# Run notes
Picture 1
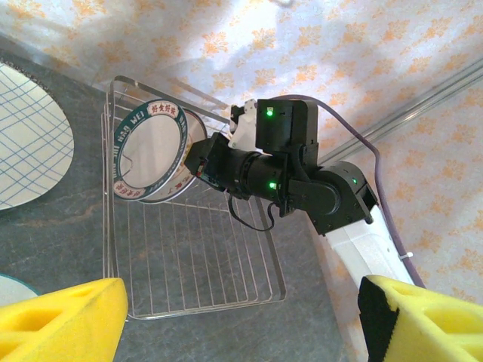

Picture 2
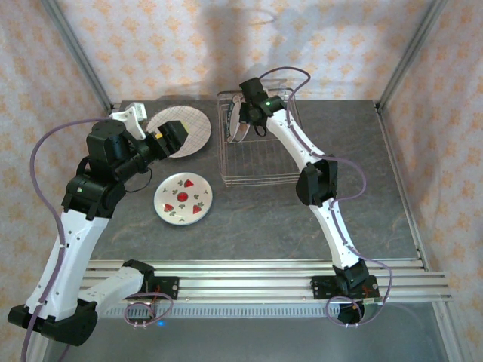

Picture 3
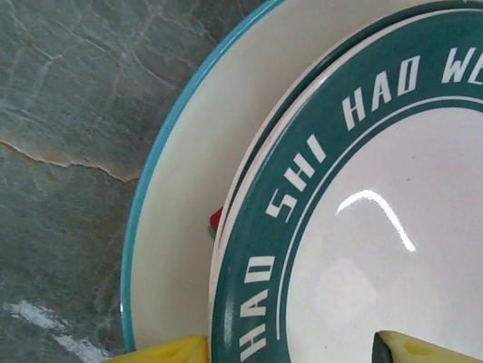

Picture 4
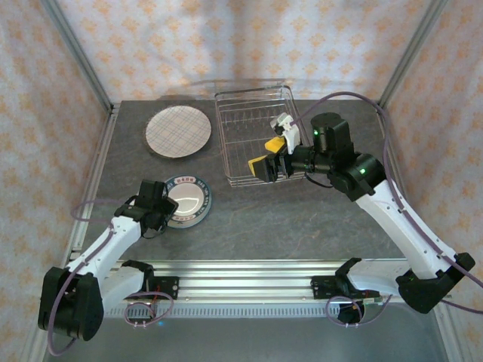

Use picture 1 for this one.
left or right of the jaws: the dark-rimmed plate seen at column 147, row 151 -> left
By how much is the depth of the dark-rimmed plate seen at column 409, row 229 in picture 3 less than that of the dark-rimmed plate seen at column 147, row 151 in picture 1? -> 347 mm
